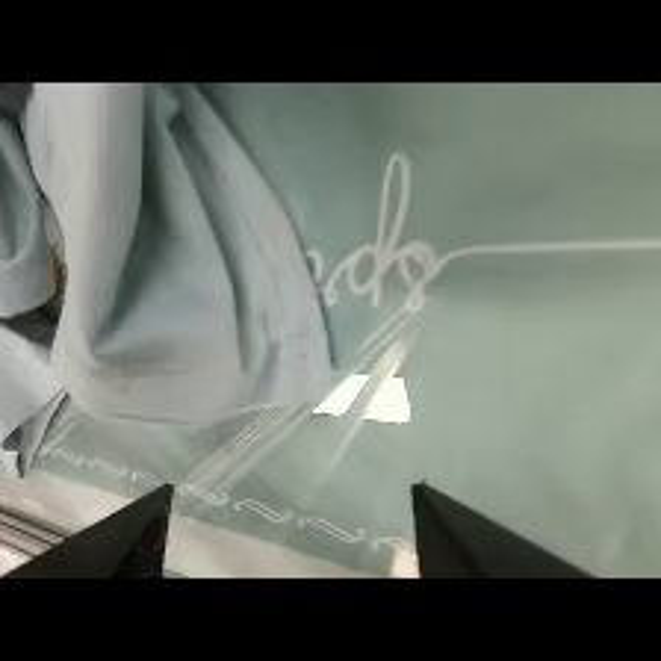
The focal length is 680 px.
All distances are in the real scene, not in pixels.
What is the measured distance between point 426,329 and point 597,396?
49 millimetres

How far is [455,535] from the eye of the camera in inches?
6.31

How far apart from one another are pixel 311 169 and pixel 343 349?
0.058 m

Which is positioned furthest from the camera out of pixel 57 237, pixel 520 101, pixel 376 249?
pixel 57 237

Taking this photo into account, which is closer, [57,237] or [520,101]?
[520,101]

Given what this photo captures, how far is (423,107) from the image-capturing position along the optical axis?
0.166 metres

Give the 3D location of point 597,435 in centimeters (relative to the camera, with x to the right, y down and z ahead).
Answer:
(8.4, 1.8, 18.3)

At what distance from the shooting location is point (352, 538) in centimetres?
26.7

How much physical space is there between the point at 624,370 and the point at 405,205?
7.0cm

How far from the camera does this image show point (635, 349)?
0.166 metres

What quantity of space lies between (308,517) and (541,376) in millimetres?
126

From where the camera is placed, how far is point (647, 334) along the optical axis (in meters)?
0.162

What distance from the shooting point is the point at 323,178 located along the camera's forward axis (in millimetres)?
192

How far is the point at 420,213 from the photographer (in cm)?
18.0

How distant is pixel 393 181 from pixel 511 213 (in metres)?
0.032

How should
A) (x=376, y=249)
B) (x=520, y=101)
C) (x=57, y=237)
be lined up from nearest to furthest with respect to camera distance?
(x=520, y=101) → (x=376, y=249) → (x=57, y=237)

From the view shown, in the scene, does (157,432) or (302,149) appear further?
(157,432)

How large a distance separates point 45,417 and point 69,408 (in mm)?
20

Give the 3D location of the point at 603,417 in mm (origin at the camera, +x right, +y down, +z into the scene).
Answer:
(84, 13, 179)

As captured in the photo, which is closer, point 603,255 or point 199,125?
point 603,255

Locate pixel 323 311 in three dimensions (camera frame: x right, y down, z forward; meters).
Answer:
(0.012, -0.018, 0.215)

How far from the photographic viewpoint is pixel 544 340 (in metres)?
0.178

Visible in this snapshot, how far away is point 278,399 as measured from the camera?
0.235m
